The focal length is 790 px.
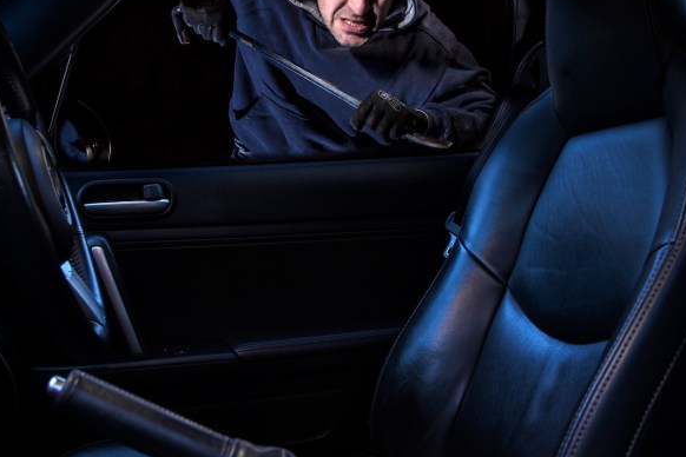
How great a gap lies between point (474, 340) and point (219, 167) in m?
0.82

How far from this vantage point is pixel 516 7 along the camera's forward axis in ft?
6.17

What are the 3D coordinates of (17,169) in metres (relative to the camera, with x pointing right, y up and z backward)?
(-0.36, 0.07, -0.85)

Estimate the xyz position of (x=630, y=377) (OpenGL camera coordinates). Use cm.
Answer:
(27, -14, -77)

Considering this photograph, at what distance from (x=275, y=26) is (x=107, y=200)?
1218mm

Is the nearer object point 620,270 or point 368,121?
point 620,270

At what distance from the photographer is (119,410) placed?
527mm

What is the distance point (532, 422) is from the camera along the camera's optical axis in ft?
3.03

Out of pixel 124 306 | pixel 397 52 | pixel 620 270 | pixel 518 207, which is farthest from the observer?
pixel 397 52

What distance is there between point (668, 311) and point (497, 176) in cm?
46

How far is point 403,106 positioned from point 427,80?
48cm

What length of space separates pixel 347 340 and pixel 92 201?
24.4 inches

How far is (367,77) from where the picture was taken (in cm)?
262

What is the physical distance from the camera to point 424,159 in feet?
6.04

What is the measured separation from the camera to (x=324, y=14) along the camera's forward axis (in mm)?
2594

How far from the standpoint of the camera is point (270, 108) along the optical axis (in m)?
2.59

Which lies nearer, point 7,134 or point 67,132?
point 7,134

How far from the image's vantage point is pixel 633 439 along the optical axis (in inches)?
30.3

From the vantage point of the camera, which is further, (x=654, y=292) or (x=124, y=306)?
(x=124, y=306)

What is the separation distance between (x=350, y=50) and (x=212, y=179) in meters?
1.10

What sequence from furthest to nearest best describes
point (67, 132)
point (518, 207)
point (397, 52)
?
point (397, 52), point (67, 132), point (518, 207)

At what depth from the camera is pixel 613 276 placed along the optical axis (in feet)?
2.99

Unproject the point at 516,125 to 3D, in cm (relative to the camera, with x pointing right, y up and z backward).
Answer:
(27, 16, -125)
